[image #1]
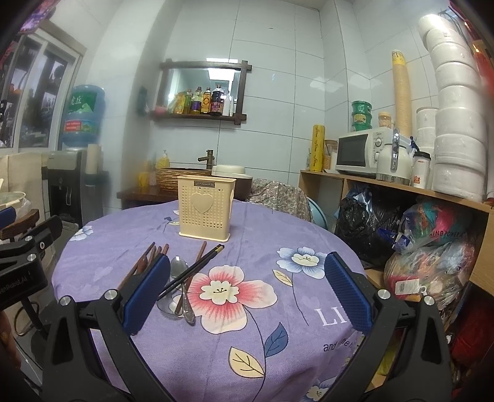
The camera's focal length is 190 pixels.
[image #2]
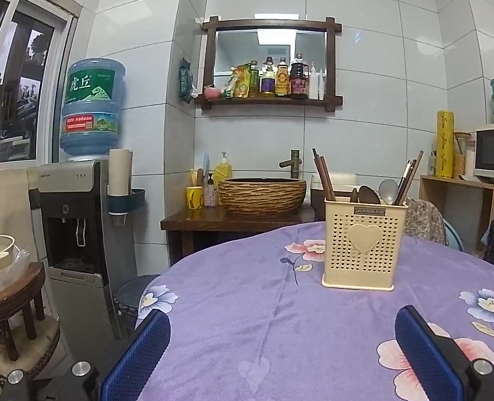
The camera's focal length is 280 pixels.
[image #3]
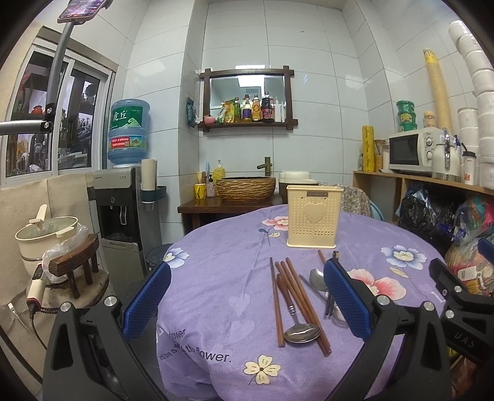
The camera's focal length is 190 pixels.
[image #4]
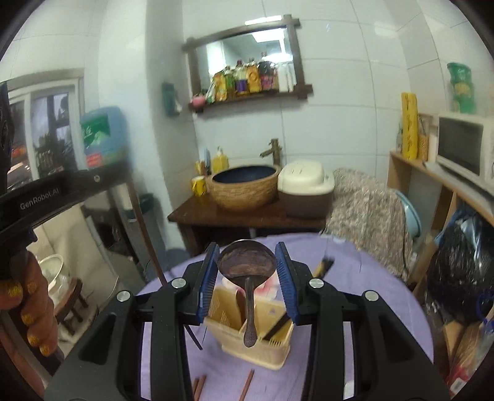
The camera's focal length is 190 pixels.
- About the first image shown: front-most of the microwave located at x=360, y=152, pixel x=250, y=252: pixel x=250, y=252
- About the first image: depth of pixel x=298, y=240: 19.8 in
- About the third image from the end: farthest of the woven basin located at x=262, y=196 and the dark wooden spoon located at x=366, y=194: the woven basin
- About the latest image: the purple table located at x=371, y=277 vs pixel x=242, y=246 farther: the purple table located at x=371, y=277
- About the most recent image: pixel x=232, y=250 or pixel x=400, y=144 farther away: pixel x=400, y=144
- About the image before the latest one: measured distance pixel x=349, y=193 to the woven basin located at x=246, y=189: 23.7 in
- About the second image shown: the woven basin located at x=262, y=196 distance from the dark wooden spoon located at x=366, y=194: 24.0 in
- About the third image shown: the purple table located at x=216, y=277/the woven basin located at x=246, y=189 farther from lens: the woven basin
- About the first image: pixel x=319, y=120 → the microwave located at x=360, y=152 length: 28.1 in
